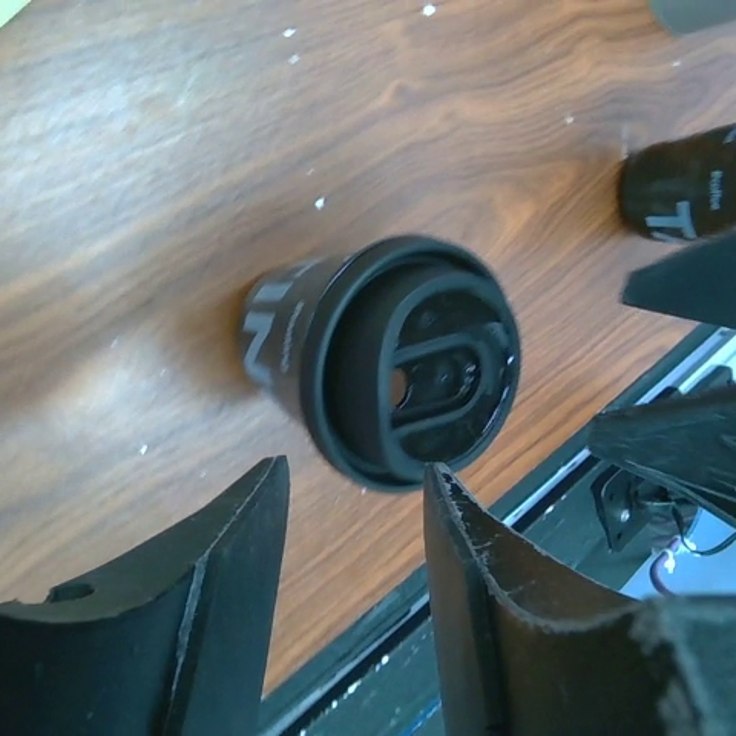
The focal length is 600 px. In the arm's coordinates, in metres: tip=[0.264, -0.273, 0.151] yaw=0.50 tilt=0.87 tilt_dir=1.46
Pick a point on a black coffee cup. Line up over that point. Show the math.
Black coffee cup: pixel (385, 345)
Where the gripper would land: (184, 386)
Gap right in the picture ≈ 0.024 m
Gap up in the picture ≈ 0.028 m
Picture right, in the arm's axes = (cos(yaw), sin(yaw)) = (cos(0.50), sin(0.50)) = (0.878, 0.479)
Picture up, in the arm's axes = (-sin(yaw), cos(yaw)) = (-0.479, 0.878)
Move = gap right × picture right + gap up × picture up = 0.024 × (0.878, 0.479) + 0.028 × (-0.479, 0.878) = (0.008, 0.036) m
Target = tip + move = (0.264, -0.273) + (0.008, 0.036) = (0.272, -0.237) m
Distance to move = √(0.008² + 0.036²) = 0.037 m
Already lined up (within 0.02 m)? 0.037 ≥ 0.02, so no
